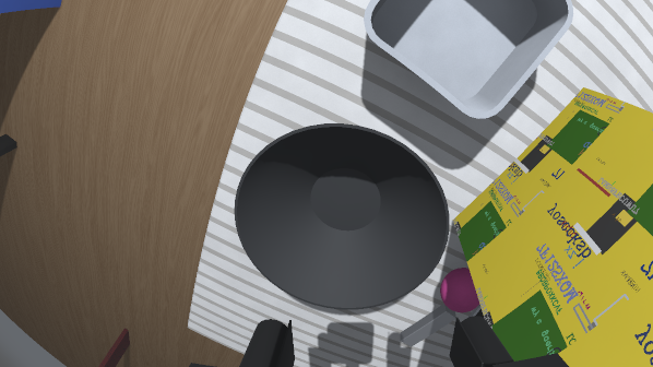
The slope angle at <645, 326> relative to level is 90°.
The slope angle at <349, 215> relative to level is 0°.
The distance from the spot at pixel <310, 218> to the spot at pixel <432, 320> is 16.8 centimeters.
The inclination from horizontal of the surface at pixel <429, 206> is 48°.
